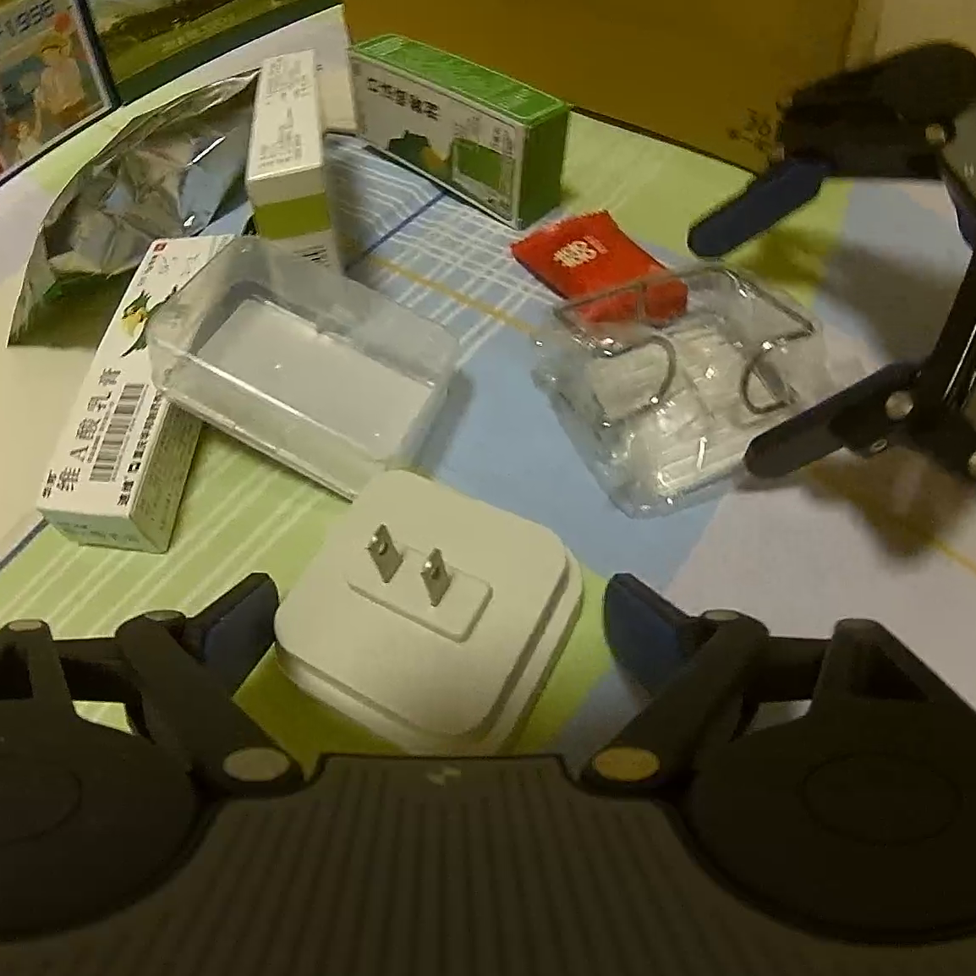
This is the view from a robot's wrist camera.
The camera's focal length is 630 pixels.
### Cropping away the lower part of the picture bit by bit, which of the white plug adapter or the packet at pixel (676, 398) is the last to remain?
The packet.

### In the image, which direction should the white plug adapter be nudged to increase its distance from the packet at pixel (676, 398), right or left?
Left.

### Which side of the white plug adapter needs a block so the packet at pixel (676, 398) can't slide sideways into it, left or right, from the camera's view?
Right.

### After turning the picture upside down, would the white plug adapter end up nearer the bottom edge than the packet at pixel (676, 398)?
No.

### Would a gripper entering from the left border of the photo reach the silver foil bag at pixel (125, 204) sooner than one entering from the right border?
Yes.

